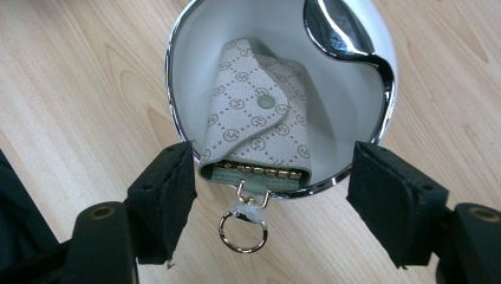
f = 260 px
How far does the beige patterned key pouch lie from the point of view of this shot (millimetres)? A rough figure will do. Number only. 141
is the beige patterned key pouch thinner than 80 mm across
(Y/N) Y
